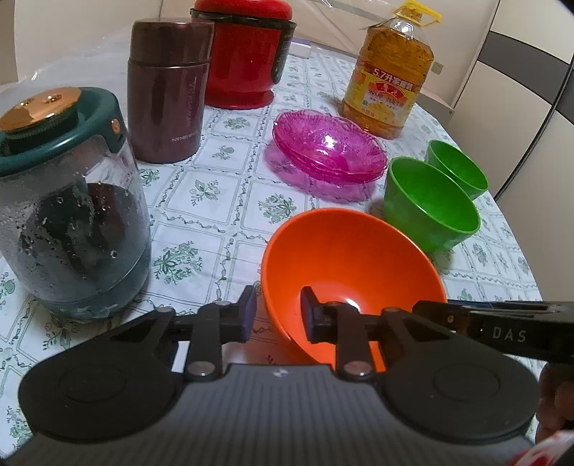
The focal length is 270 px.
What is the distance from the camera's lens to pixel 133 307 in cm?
19.7

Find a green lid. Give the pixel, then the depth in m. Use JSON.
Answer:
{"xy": [98, 122], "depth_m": 0.106}

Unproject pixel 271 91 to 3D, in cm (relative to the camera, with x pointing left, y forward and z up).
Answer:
(2.0, 56.0, 31.0)

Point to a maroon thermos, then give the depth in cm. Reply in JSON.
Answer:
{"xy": [167, 89], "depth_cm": 27.0}

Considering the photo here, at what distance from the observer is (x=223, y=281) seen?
0.779 feet

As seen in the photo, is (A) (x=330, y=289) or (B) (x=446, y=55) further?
(B) (x=446, y=55)

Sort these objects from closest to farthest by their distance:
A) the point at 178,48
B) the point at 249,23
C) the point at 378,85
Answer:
the point at 178,48, the point at 249,23, the point at 378,85

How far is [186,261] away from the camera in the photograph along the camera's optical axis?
24.2cm

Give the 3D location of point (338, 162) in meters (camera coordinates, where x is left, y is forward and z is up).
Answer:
(-0.093, 0.416, 0.102)

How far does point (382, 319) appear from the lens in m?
0.091

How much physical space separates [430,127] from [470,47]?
1.554 meters

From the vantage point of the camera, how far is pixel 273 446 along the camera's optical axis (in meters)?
0.037

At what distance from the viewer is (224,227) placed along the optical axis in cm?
28.1

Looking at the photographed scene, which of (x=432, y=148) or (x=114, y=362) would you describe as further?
(x=432, y=148)

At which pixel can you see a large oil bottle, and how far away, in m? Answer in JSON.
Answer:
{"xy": [391, 75], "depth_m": 0.475}

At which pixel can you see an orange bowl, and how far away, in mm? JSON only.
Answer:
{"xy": [353, 265], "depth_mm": 232}

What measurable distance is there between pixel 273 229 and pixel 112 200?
0.189 m

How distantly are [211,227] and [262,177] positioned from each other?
0.112 metres

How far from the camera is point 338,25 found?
1.358m

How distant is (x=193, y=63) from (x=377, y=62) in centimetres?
41.3

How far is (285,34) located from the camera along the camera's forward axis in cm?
41.8
